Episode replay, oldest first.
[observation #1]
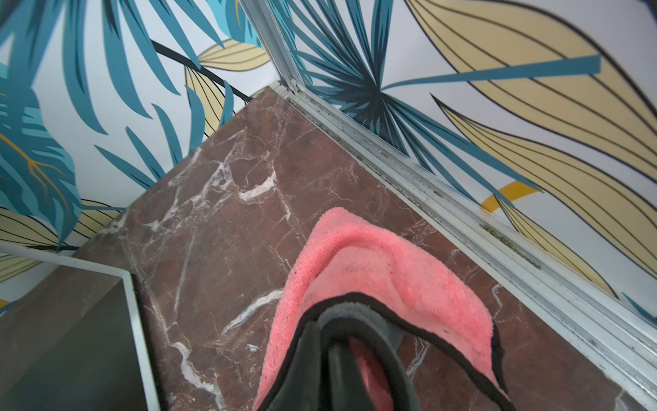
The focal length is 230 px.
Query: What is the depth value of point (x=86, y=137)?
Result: The photo places point (x=86, y=137) at a depth of 377 mm.
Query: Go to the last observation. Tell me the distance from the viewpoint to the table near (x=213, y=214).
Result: The camera is separated from the table near (x=213, y=214) by 360 mm.
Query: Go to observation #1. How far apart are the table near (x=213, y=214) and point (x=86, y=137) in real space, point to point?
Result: The table near (x=213, y=214) and point (x=86, y=137) are 247 mm apart.
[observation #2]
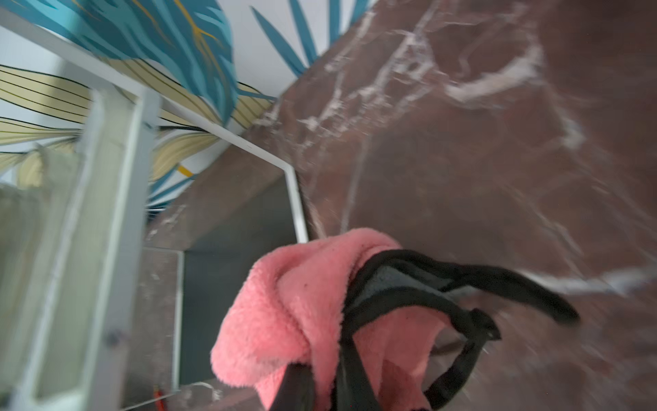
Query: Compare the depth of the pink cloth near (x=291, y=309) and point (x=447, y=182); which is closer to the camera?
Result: Looking at the pink cloth near (x=291, y=309) and point (x=447, y=182), what sits nearer the lens is the pink cloth near (x=291, y=309).
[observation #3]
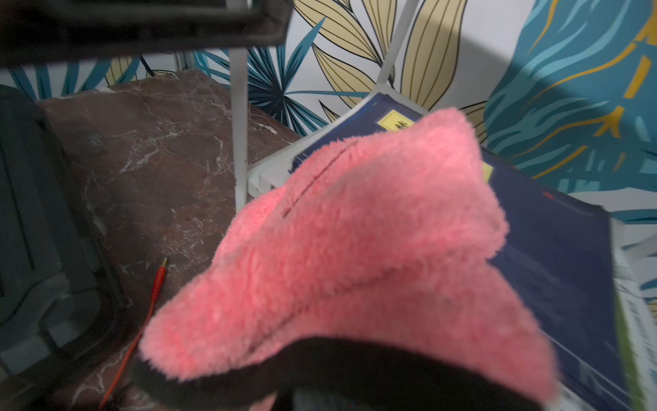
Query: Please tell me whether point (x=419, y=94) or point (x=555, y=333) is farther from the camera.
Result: Out of point (x=419, y=94) and point (x=555, y=333), the one further from the camera is point (x=419, y=94).
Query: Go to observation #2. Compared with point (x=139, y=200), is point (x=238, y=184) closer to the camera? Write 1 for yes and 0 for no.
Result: 0
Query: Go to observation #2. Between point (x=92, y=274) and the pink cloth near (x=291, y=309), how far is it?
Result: The vector from the pink cloth near (x=291, y=309) to point (x=92, y=274) has a length of 143 mm.
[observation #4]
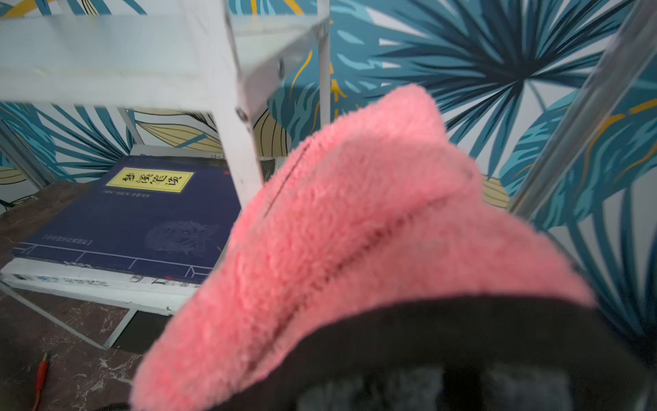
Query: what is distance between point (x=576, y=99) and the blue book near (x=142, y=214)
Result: Measured point to point, point (x=576, y=99) and the blue book near (x=142, y=214) are 628 mm apart.
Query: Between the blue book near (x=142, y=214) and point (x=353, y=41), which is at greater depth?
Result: Checking the blue book near (x=142, y=214) against point (x=353, y=41), the farther from the camera turns out to be point (x=353, y=41).
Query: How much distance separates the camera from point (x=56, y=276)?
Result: Seen from the camera, point (x=56, y=276) lies at a depth of 195 mm.
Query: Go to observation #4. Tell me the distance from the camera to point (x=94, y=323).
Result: Point (x=94, y=323) has a depth from the camera of 361 mm.
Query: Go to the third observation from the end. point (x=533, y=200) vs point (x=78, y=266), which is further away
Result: Of point (x=533, y=200) and point (x=78, y=266), the more remote from the camera is point (x=533, y=200).
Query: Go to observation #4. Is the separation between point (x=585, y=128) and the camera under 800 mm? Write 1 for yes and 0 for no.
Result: 1
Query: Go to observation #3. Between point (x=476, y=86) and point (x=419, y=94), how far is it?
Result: The distance from point (x=419, y=94) to point (x=476, y=86) is 80 mm.
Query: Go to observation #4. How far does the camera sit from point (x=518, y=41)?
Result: From where the picture was taken, point (x=518, y=41) is about 344 mm away.
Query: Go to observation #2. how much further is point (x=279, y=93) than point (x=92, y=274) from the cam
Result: Measured from the camera, point (x=279, y=93) sits behind point (x=92, y=274) by 270 mm.
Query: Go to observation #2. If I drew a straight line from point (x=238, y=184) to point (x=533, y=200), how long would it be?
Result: Measured point to point, point (x=238, y=184) and point (x=533, y=200) are 374 mm apart.
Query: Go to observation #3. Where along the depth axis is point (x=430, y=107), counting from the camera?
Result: The depth at point (x=430, y=107) is 382 mm.
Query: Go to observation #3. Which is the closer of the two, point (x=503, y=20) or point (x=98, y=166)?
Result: Of point (x=503, y=20) and point (x=98, y=166), nearest the camera position is point (x=503, y=20).
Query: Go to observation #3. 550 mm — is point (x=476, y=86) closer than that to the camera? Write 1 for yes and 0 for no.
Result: 1
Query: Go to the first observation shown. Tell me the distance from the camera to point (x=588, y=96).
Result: Point (x=588, y=96) sits 128 mm from the camera.
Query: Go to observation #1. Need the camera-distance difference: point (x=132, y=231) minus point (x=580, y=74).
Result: Measured from the camera, point (x=132, y=231) sits behind point (x=580, y=74) by 281 mm.
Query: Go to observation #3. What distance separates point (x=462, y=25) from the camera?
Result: The distance between the camera and point (x=462, y=25) comes out to 314 mm.
